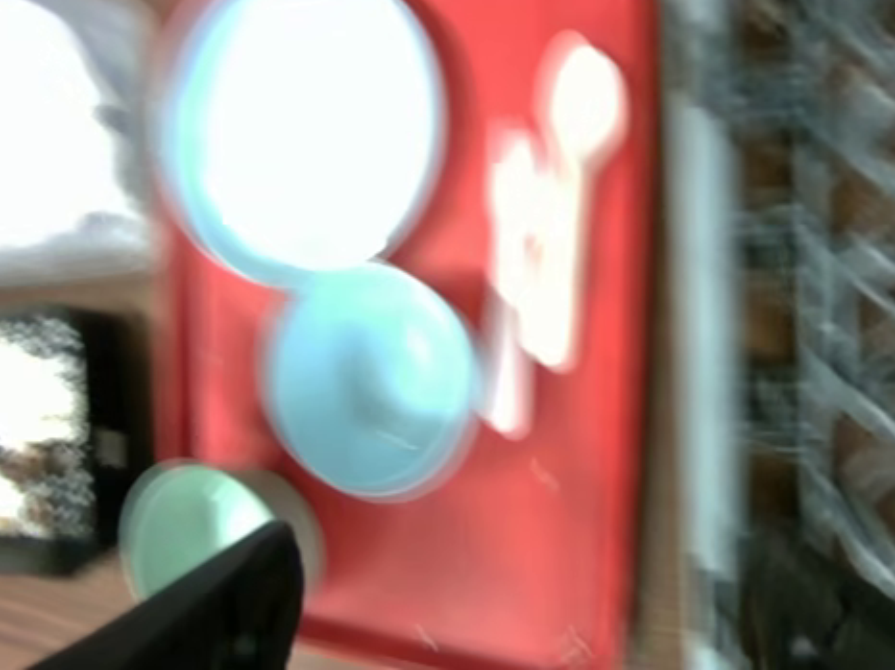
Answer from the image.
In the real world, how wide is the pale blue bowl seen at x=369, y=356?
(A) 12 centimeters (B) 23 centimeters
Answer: (A)
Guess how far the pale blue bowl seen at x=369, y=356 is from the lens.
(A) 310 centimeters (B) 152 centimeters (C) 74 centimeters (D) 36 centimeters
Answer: (D)
